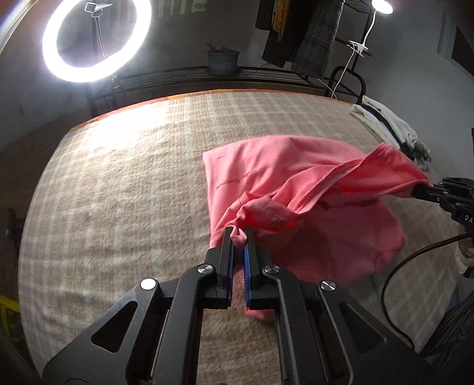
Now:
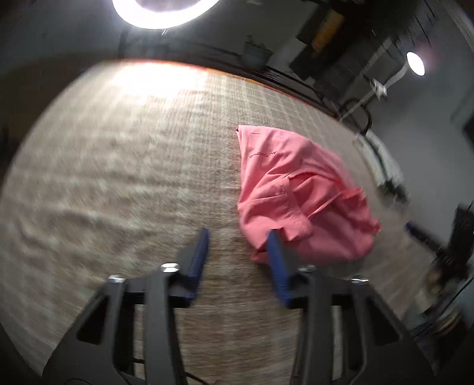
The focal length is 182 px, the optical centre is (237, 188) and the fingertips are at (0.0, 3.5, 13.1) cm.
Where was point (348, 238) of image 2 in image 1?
[368, 244]
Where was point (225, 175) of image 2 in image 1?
[198, 220]
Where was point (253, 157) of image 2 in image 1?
[220, 189]
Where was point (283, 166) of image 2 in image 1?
[258, 189]
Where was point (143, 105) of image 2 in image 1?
[107, 166]
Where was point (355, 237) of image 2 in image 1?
[378, 239]
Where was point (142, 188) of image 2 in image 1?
[118, 258]
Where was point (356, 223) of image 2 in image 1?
[374, 221]
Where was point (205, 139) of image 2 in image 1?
[170, 183]
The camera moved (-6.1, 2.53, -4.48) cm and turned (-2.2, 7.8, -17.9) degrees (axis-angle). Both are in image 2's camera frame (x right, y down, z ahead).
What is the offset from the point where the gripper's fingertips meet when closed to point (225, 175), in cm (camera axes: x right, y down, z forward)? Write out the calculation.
In image 1: (198, 220)
Lens distortion: small
Corrected for the turn = (198, 220) rotated by (2.2, -7.8, 17.9) degrees = (164, 196)
Shift in x = 164 - 225 = -61 px
Pixels from centre = 164 - 237 = -73 px
Depth = (focal length · move right - pixels from centre · move ahead) / shift = (182 · (-6.1) - (-73) · (-4.48)) / (-61) = (-1110.2 - 327.04) / (-61) = -1437.24 / (-61) = 23.6 cm
Right of the camera = (x - centre x) · depth / focal length = (225 - 237) · 23.6 / 182 = -1.6 cm
Down from the camera = (y - centre y) · depth / focal length = (175 - 188) · 23.6 / 182 = -1.7 cm
Offset = (right, down, depth) - fingertips = (-1.6, -1.7, 23.6) - (0.0, 3.5, 13.1) = (-1.6, -5.2, 10.5) cm
Between the fingers? no
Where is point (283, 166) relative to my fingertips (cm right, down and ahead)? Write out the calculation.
In image 1: (258, 189)
Lens distortion: small
Corrected for the turn = (258, 189) rotated by (2.2, -7.8, 17.9) degrees = (233, 185)
Shift in x = 233 - 283 = -50 px
Pixels from centre = 233 - 237 = -4 px
Depth = (focal length · move right - pixels from centre · move ahead) / shift = (182 · (-6.1) - (-4) · (-4.48)) / (-50) = (-1110.2 - 17.92) / (-50) = -1128.12 / (-50) = 22.6 cm
Right of the camera = (x - centre x) · depth / focal length = (283 - 237) · 22.6 / 182 = 5.7 cm
Down from the camera = (y - centre y) · depth / focal length = (166 - 188) · 22.6 / 182 = -2.7 cm
Offset = (right, down, depth) - fingertips = (5.7, -2.7, 22.6) - (0.0, 3.5, 13.1) = (5.7, -6.2, 9.5) cm
Between the fingers? no
